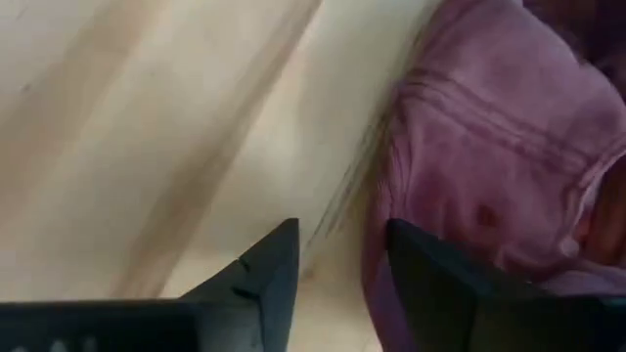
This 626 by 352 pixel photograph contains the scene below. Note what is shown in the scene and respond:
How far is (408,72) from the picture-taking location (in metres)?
0.12

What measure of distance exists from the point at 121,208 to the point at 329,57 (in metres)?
0.09

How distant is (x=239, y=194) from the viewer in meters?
0.10

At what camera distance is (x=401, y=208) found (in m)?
0.11

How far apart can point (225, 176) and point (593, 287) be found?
13.3 centimetres

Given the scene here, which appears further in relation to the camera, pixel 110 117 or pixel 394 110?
pixel 394 110

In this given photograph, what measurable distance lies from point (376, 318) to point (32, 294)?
4.01 inches

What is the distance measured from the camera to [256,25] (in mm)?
109

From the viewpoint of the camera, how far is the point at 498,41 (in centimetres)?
11.9

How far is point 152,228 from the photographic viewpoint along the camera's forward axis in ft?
0.32

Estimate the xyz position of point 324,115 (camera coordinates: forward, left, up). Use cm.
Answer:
(11.5, -0.2, 2.2)

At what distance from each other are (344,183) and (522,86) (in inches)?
3.08

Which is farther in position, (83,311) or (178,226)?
(178,226)

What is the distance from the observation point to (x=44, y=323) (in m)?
0.04

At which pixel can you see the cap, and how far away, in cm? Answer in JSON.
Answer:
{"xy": [490, 156], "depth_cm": 12.0}

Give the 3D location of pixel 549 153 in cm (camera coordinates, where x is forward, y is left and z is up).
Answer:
(12.2, -9.0, 0.9)

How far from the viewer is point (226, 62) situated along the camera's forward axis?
0.345ft

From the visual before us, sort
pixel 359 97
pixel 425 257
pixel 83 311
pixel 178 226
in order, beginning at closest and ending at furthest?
pixel 83 311
pixel 425 257
pixel 178 226
pixel 359 97
